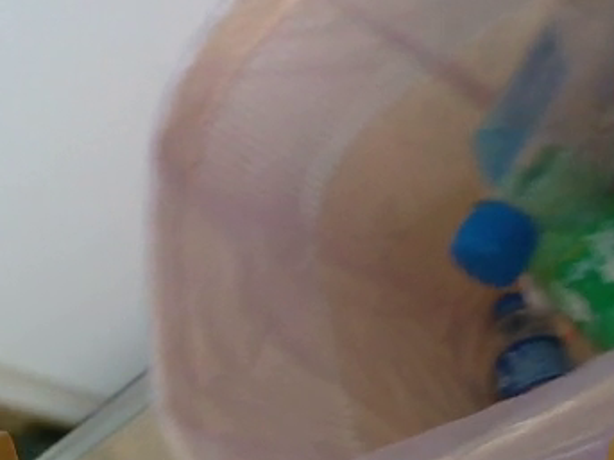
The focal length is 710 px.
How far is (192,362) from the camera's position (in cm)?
26.2

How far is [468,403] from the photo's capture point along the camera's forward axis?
1.255ft

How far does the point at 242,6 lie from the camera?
331 millimetres

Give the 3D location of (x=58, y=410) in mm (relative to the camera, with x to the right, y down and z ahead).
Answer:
(-322, 234, 915)

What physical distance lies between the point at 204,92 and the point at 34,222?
0.406 meters

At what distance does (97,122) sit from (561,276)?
1.425ft

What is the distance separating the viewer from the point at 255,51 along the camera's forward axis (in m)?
0.341

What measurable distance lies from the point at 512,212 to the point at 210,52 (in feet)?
0.528

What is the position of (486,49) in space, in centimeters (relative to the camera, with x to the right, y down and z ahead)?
(9.4, -9.5, 36.7)

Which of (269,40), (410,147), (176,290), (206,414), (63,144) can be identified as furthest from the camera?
(63,144)

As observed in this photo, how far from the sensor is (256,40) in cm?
33.9

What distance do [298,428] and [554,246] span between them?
0.137 metres

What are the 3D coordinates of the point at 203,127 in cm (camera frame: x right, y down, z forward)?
(-5.0, -4.9, 33.9)

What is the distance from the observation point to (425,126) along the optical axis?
1.297 ft

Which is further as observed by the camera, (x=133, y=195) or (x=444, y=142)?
(x=133, y=195)

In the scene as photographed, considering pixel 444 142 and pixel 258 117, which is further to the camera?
pixel 444 142

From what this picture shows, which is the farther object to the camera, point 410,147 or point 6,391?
point 6,391

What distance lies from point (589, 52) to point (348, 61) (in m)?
0.116

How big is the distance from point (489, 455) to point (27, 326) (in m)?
0.728

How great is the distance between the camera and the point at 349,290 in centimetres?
37.2

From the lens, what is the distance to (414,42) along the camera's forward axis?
1.175 feet

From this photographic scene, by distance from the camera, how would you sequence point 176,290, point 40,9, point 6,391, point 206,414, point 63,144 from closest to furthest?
point 206,414
point 176,290
point 40,9
point 63,144
point 6,391

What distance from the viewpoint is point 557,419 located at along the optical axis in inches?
5.95
